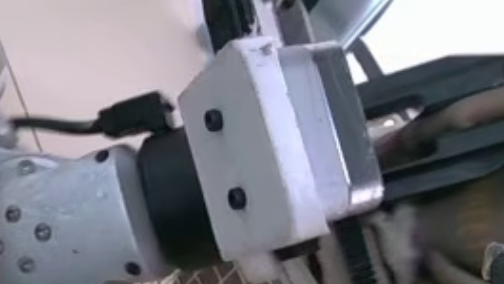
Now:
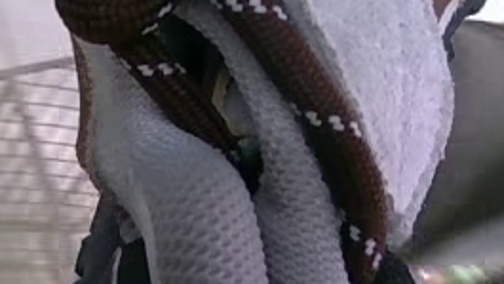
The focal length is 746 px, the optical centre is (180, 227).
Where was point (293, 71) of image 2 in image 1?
moved
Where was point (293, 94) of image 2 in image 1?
moved
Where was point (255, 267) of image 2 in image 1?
out of view
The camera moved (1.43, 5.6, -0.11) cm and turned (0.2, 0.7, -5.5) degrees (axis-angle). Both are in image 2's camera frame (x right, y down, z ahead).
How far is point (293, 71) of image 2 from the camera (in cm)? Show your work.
In image 1: it moved, so can't triangulate
Depth ≈ 6.3 cm
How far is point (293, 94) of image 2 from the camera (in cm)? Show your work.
In image 1: it moved, so can't triangulate
Depth ≈ 6.4 cm
